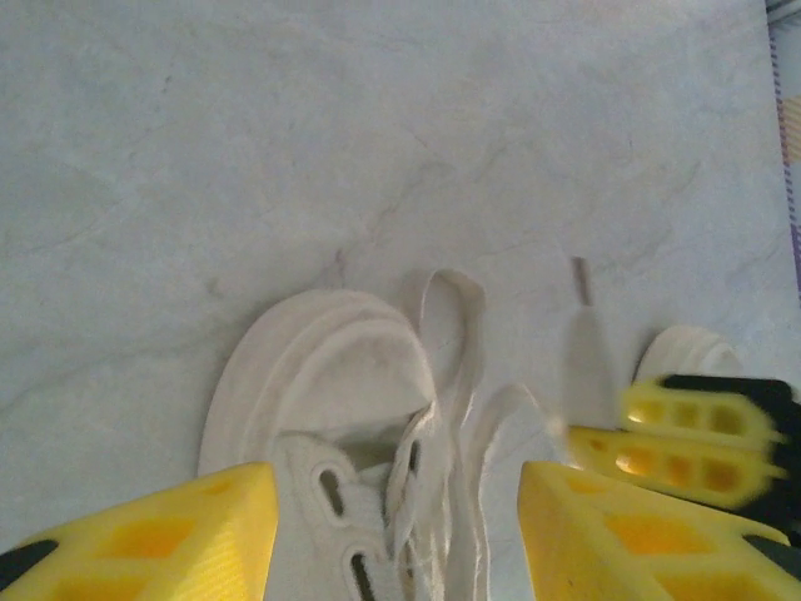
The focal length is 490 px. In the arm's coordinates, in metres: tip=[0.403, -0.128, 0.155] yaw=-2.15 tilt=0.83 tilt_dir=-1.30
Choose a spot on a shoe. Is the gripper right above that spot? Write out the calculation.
Shoe: pixel (327, 395)
Going straight down, the gripper lands at: (217, 430)
Gap right in the image ≈ 0.029 m
Gap up in the image ≈ 0.014 m
Image right, in the arm's axes = (cos(yaw), sin(yaw)) = (cos(-2.15), sin(-2.15)) = (-0.547, -0.837)
Image up, in the arm's axes = (-sin(yaw), cos(yaw)) = (0.837, -0.547)
Move = gap right × image right + gap up × image up = 0.029 × (-0.547, -0.837) + 0.014 × (0.837, -0.547) = (-0.004, -0.032) m
Goal = tip + move = (0.403, -0.128) + (-0.004, -0.032) = (0.399, -0.160) m
Length of the move = √((-0.004)² + (-0.032)²) = 0.032 m
Lined up (within 0.02 m)? 0.032 ≥ 0.02, so no
